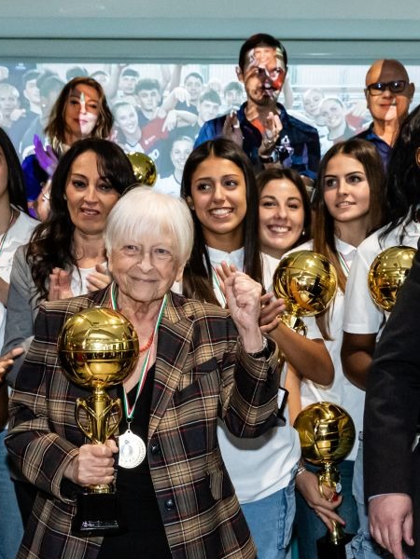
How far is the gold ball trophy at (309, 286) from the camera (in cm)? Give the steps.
Edges: (299, 249), (299, 333)
Physical size ≈ 27.6 cm
Size in the image = 333 − 249 = 84 px
Focal length ≈ 1090 px
Depth = focal length × physical size ÷ size in the image = 1090 × 27.6 ÷ 84 = 358.1 cm
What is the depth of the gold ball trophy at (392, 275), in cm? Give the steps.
Edges: (407, 245), (377, 308)
Physical size ≈ 22.1 cm
Size in the image = √((407 − 377)² + (308 − 245)²) = 70 px
Depth = focal length × physical size ÷ size in the image = 1090 × 22.1 ÷ 70 = 344.1 cm
